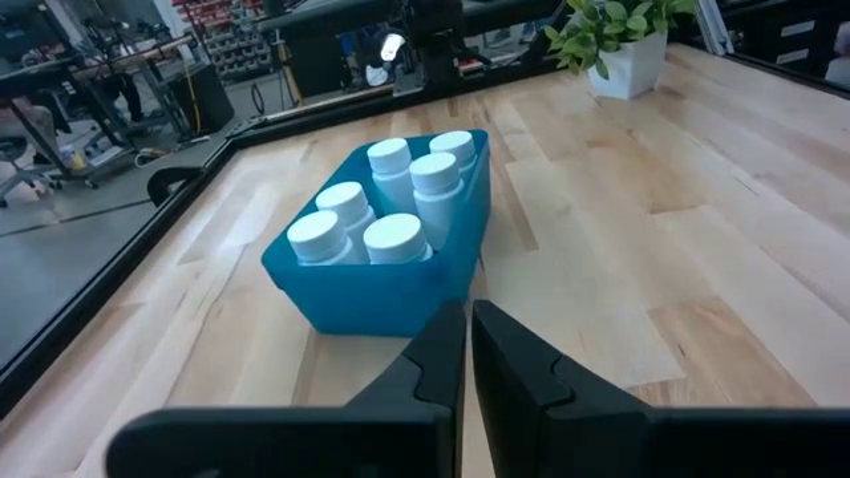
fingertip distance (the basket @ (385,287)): 15.0 centimeters
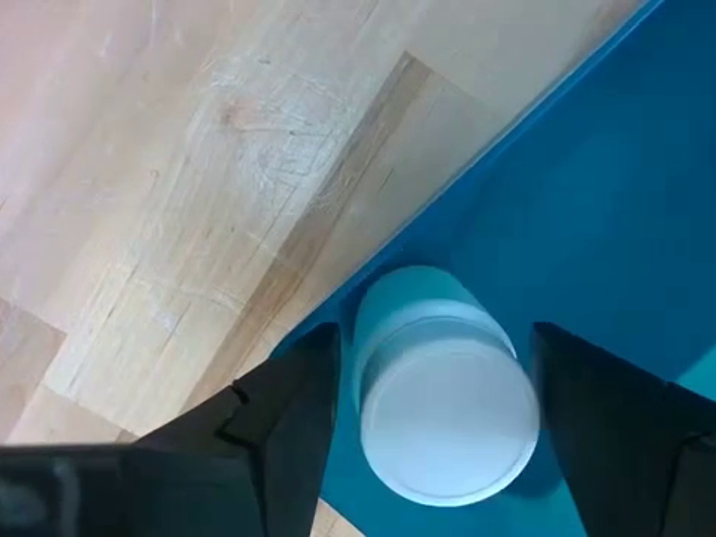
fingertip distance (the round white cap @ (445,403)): 3.1 centimeters
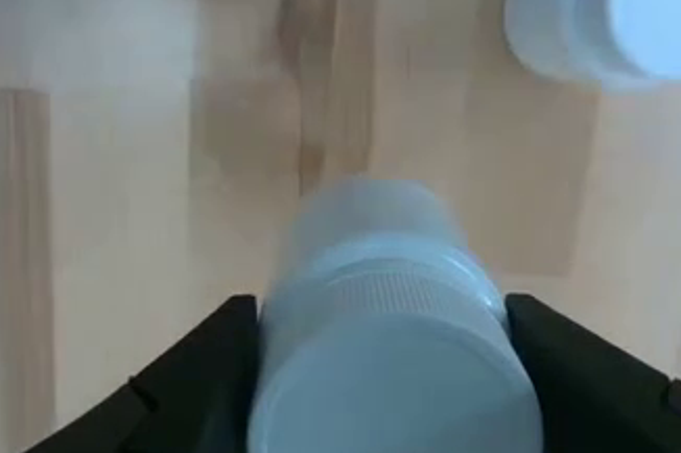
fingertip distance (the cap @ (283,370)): 3.7 centimeters
